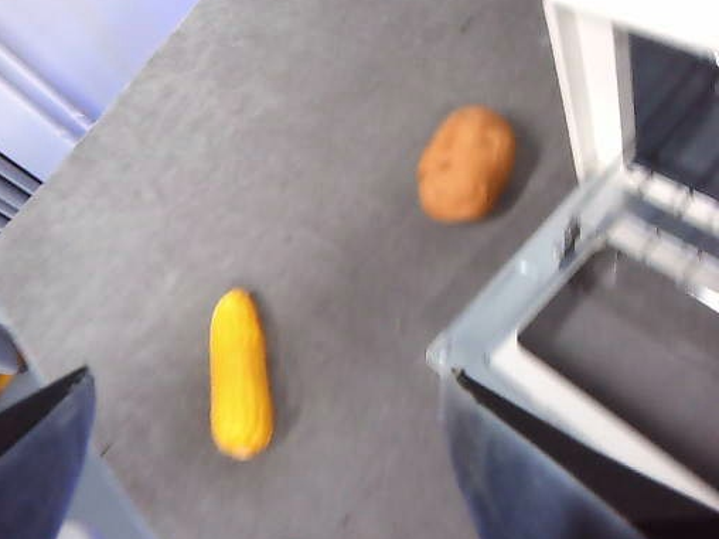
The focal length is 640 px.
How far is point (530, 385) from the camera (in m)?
0.37
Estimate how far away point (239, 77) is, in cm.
66.4
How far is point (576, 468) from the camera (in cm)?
9.3
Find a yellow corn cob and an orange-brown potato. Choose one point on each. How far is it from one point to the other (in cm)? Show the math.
Yellow corn cob: pixel (239, 381), depth ≈ 47.7 cm
Orange-brown potato: pixel (466, 163), depth ≈ 44.5 cm
Difference in the image plane ≈ 22.5 cm
Depth difference = 47.7 − 44.5 = 3.2 cm
Total distance = √(difference in the image plane² + depth difference²) = √(22.5² + 3.2²) = 22.7 cm
